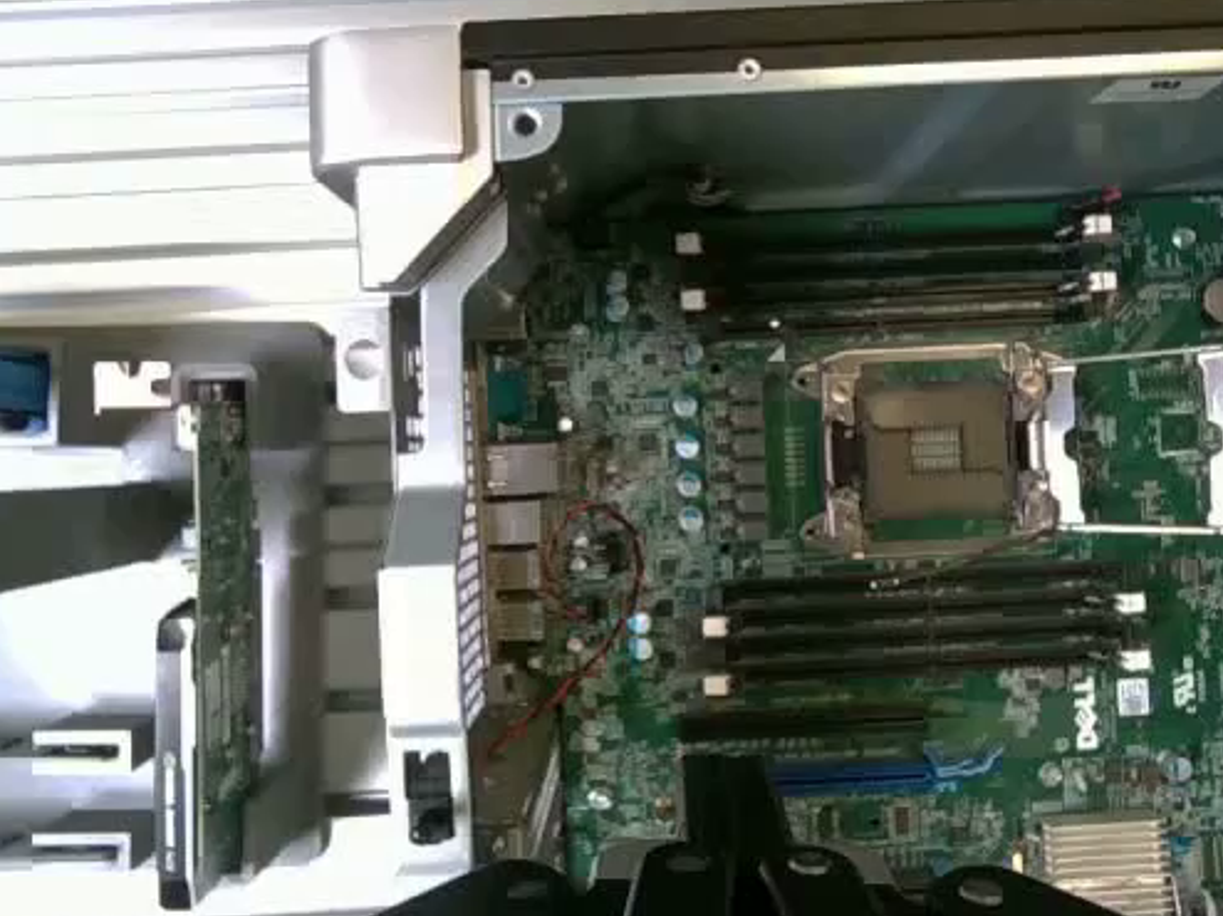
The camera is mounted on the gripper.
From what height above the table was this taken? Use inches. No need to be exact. It's 15in up.
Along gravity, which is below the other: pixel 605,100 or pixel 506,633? It's pixel 506,633.
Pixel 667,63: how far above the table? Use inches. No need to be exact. Its height is 6in.
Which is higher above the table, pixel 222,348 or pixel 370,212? It's pixel 370,212.
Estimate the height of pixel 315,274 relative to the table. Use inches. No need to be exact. Its height is 0in.
